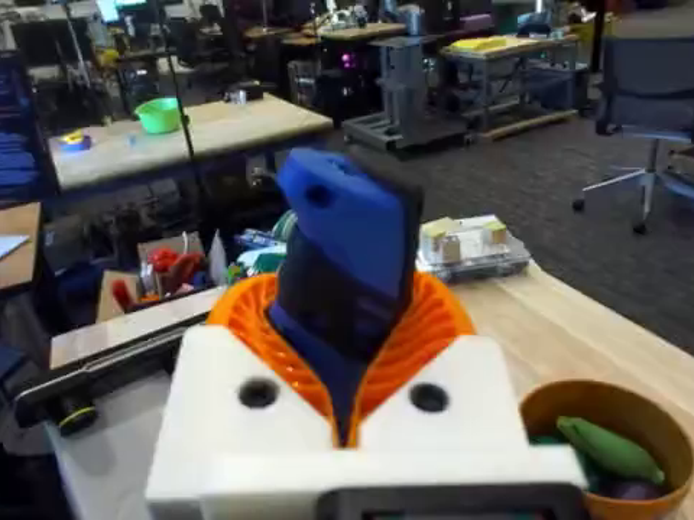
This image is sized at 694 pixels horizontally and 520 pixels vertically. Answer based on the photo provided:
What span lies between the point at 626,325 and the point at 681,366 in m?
0.09

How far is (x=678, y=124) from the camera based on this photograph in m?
2.42

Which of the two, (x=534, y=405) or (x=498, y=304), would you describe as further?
(x=498, y=304)

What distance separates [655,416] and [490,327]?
297 mm

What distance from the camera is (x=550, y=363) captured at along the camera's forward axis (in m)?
0.69

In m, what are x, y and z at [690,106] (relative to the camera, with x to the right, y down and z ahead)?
(1.501, -0.677, 2.361)

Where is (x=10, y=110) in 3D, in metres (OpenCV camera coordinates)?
(-0.666, -0.297, 1.017)

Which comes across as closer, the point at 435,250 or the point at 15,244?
the point at 435,250

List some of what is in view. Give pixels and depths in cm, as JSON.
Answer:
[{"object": "orange-tan bucket", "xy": [610, 432], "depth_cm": 51.6}]

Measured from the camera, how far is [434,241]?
2.927ft

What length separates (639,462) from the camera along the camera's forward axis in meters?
0.47

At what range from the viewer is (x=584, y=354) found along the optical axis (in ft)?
2.31

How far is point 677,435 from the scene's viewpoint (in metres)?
0.46

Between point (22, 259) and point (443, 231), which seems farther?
point (22, 259)

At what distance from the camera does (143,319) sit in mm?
817

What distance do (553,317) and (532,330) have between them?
47 mm

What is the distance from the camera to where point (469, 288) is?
2.828 feet

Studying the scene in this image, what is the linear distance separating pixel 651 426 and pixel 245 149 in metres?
1.52
